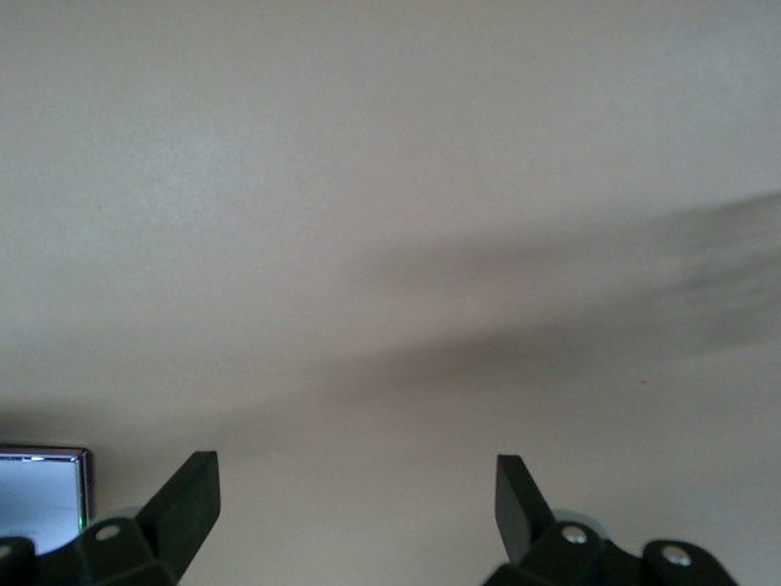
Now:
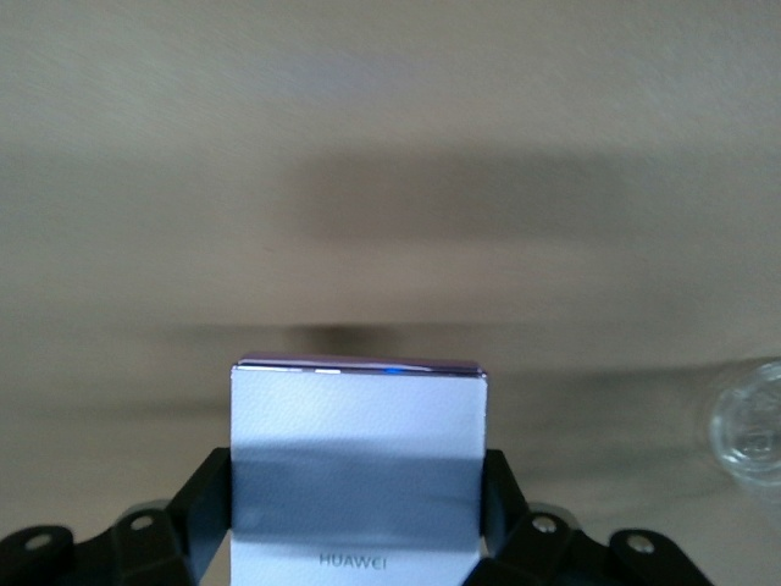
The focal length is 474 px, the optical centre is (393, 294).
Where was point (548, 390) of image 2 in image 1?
[701, 218]
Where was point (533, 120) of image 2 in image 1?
[663, 60]
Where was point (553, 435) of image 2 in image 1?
[710, 249]
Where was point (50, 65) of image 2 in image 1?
[416, 84]
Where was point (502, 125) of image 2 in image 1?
[646, 67]
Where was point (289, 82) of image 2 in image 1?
[533, 68]
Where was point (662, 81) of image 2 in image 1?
[730, 24]
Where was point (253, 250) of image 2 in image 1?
[521, 162]
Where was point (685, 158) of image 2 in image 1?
[753, 62]
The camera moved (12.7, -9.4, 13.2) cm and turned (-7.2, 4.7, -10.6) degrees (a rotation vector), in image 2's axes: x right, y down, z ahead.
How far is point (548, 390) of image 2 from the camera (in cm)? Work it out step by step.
In image 1: (701, 218)
Lens distortion: small
Corrected for the turn = (701, 218) rotated by (7.2, -4.7, 10.6) degrees = (668, 215)
Disparity in y = 215 - 390 = -175 px
Pixels from centre = 215 - 294 = -79 px
Depth = (focal length * move down - pixels from centre * move ahead) / disparity = (474 * (-9.4) - (-79) * 13.2) / (-175) = (-4455.6 - (-1042.8)) / (-175) = -3412.8 / (-175) = 19.5 cm
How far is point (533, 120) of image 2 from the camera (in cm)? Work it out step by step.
In image 1: (663, 60)
Lens distortion: small
Corrected for the turn = (663, 60) rotated by (7.2, -4.7, 10.6) degrees = (673, 47)
Disparity in x = 673 - 533 = 140 px
Pixels from centre = 673 - 393 = 280 px
Depth = (focal length * move right - pixels from centre * move ahead) / disparity = (474 * 12.7 - 280 * 13.2) / 140 = (6019.8 - 3696) / 140 = 2323.8 / 140 = 16.6 cm
